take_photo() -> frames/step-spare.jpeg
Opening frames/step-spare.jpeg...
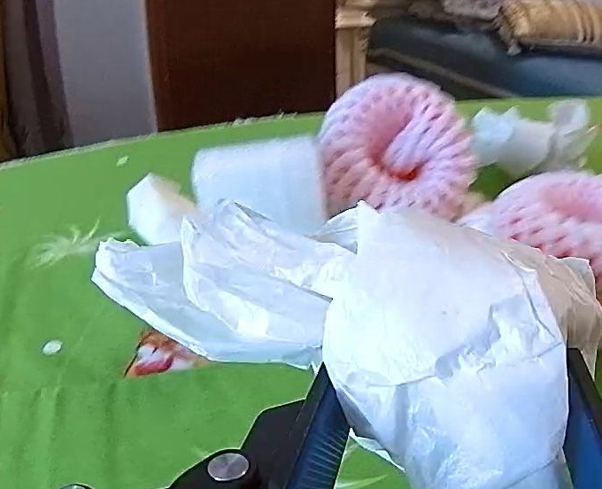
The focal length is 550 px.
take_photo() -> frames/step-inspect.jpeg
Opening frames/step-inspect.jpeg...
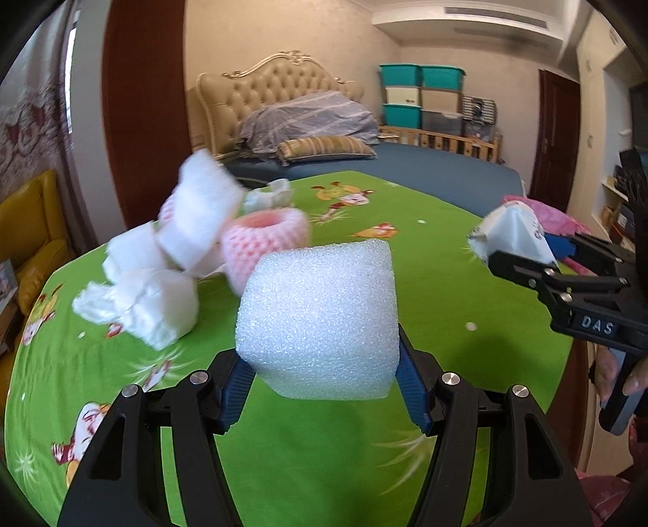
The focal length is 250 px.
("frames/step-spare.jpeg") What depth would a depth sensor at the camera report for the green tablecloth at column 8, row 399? 23 centimeters
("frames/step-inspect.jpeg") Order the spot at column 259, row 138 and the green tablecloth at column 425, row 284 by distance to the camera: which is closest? the green tablecloth at column 425, row 284
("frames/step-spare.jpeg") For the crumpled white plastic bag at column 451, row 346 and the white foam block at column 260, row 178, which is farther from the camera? the white foam block
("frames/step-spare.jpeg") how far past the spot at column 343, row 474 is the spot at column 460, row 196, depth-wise 7 centimeters
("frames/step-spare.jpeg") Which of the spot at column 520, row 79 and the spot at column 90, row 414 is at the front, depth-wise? the spot at column 90, row 414
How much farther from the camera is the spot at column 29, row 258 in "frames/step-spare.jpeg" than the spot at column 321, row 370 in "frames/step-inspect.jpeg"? 25 centimeters
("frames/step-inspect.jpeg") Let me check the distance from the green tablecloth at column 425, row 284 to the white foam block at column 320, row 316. 18 centimeters
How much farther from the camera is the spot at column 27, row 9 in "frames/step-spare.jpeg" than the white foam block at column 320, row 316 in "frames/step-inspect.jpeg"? 134 centimeters
